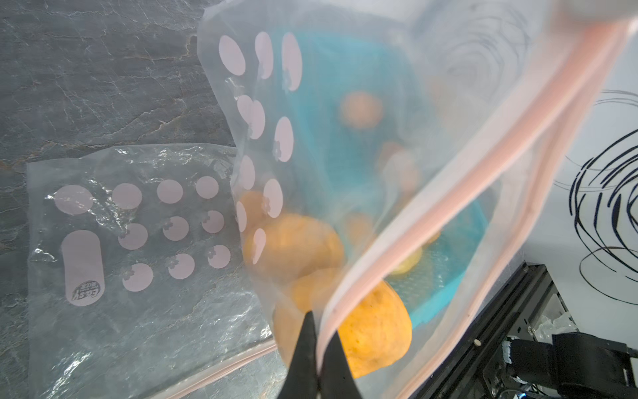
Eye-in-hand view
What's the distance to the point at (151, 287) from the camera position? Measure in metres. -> 0.221 metres
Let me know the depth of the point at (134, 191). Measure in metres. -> 0.239 metres
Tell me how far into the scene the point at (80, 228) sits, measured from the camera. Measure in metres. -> 0.210 metres
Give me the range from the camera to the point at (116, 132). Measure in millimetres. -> 251 millimetres
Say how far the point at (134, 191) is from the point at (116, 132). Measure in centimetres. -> 7.0 centimetres
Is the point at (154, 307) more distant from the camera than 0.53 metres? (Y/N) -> N
